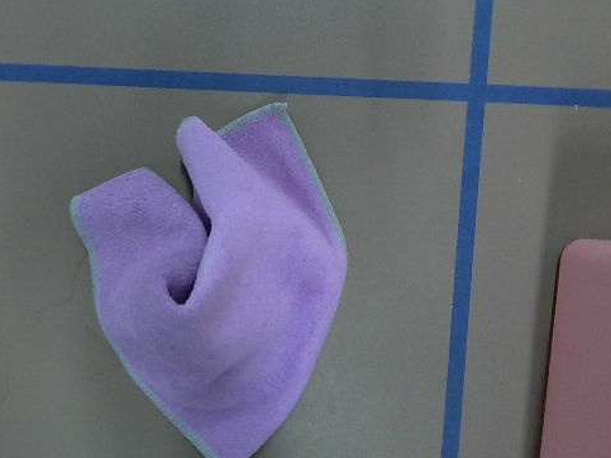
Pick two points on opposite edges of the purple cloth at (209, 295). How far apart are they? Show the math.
Actual size ≈ 14.8 cm
Opposite edges: (110, 342), (341, 233)
Size in pixels = √((341 − 110)² + (342 − 233)²) = 255 px
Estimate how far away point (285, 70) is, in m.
0.336
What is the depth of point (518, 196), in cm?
33.8
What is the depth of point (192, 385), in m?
0.316
